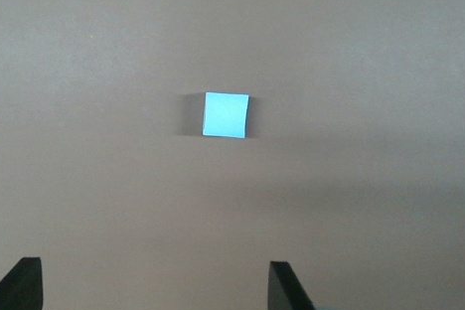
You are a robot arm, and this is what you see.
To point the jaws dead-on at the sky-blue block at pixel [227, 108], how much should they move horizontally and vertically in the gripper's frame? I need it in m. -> right 0.076 m and up 0.069 m
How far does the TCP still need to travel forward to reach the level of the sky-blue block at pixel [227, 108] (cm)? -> 38.9 cm
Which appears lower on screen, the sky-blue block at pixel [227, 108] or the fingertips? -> the fingertips
